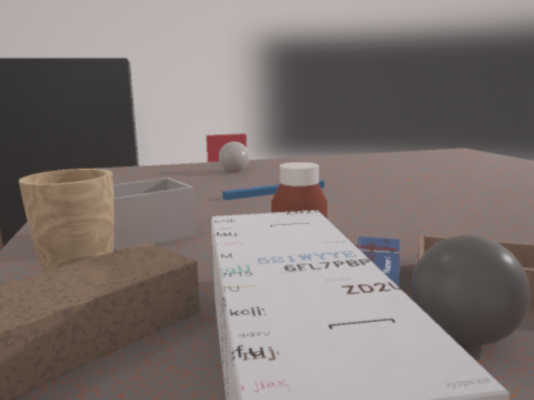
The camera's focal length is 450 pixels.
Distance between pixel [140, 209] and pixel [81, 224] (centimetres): 12.2 centimetres
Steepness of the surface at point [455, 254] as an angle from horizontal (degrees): 35 deg
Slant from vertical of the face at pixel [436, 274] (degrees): 28 deg
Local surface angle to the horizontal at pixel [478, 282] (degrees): 61 deg
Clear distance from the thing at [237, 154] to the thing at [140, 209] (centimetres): 29.5 centimetres
